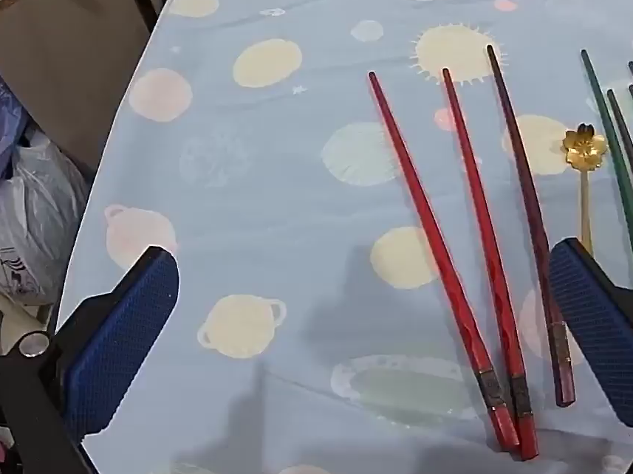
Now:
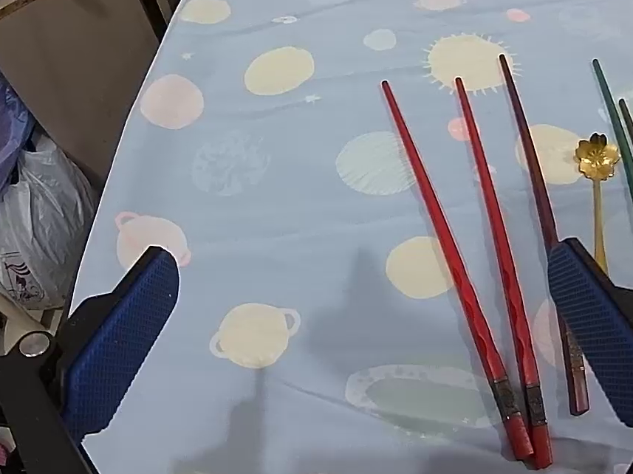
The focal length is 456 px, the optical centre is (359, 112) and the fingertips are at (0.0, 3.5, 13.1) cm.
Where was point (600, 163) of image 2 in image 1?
[587, 153]
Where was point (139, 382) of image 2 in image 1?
[139, 381]
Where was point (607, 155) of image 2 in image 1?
[595, 145]
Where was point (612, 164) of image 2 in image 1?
[600, 154]
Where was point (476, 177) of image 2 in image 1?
[463, 168]
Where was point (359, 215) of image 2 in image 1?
[345, 207]
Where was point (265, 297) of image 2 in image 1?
[252, 289]
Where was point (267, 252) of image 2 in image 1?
[255, 243]
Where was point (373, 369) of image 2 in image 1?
[357, 360]
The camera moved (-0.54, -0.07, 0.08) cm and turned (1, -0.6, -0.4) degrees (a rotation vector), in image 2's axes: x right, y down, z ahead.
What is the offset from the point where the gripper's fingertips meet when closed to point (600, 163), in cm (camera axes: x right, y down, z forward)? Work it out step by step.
Match in image 1: (587, 153)
Lens distortion: too large to triangulate
Depth by eye: about 23.7 cm
Right of the camera: about 14.0 cm
Down from the camera: about 3.0 cm
Offset = (right, down, depth) - fingertips = (14.0, 3.0, 23.7) - (0.0, 3.5, 13.1) = (14.0, -0.5, 10.6) cm
Between the fingers? no
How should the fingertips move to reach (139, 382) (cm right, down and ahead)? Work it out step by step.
Match in image 1: (139, 381)
Lens distortion: too large to triangulate
Depth by eye: about 17.8 cm
Right of the camera: about -10.9 cm
Down from the camera: about 13.4 cm
Offset = (right, down, depth) - fingertips = (-10.9, 13.4, 17.8) - (0.0, 3.5, 13.1) = (-10.9, 9.9, 4.7) cm
Between the fingers? no
